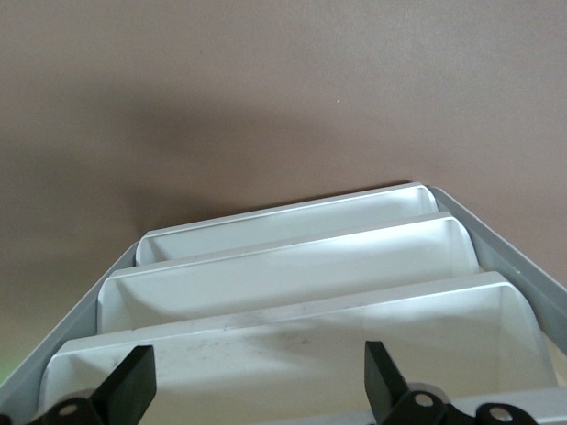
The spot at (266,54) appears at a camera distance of 27.6 cm.
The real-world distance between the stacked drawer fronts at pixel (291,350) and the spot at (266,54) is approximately 21.5 cm.
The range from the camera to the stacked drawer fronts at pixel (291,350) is 19.1 cm.
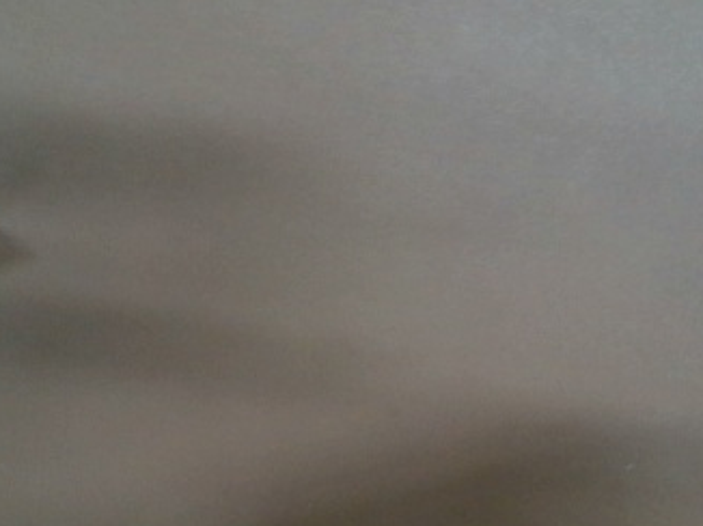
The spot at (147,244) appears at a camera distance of 35.0 cm.
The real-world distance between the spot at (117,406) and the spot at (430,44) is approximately 20.5 cm.
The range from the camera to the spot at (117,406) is 36.6 cm.
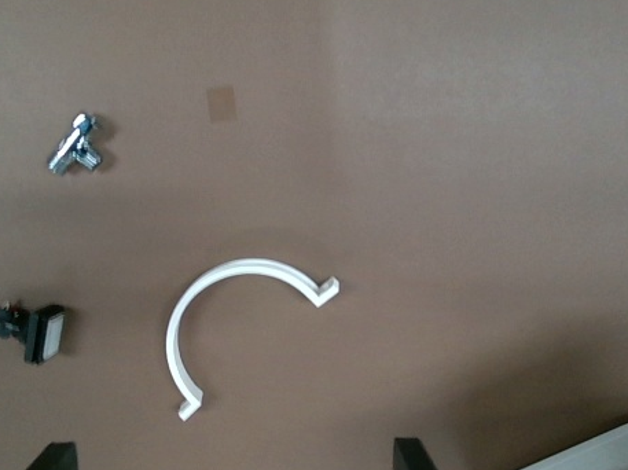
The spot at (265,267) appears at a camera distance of 48.4 cm.
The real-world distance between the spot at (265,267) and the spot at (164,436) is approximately 20.7 cm.
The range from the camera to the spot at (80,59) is 45.0 cm.
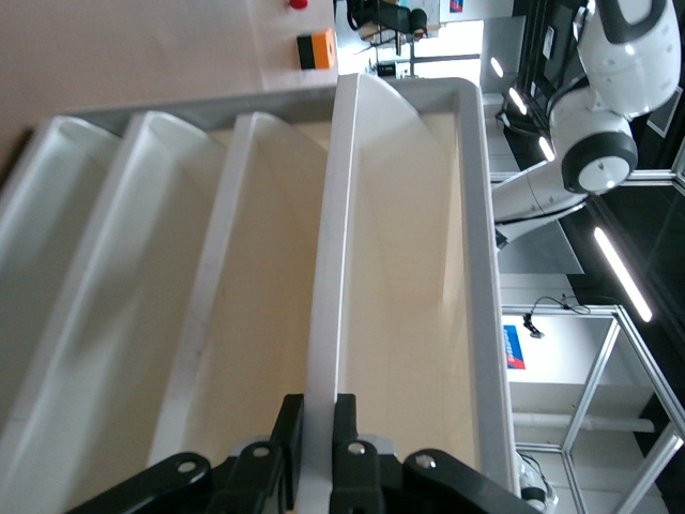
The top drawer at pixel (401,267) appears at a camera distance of 34.9 cm.
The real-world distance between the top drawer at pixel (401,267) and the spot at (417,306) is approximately 7.5 cm.
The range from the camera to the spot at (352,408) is 14.8 cm.
